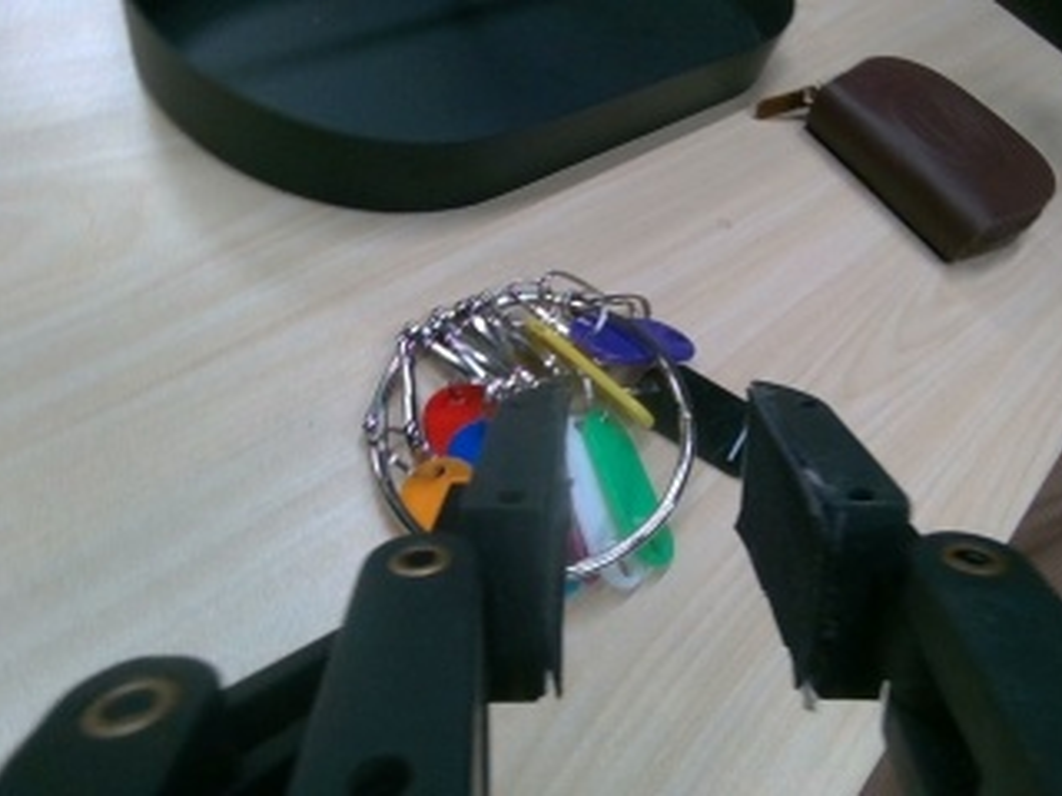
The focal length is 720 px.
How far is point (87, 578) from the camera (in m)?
0.154
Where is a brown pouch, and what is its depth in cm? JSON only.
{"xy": [930, 150], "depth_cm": 30.9}
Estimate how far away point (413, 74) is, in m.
0.268
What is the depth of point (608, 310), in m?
0.220
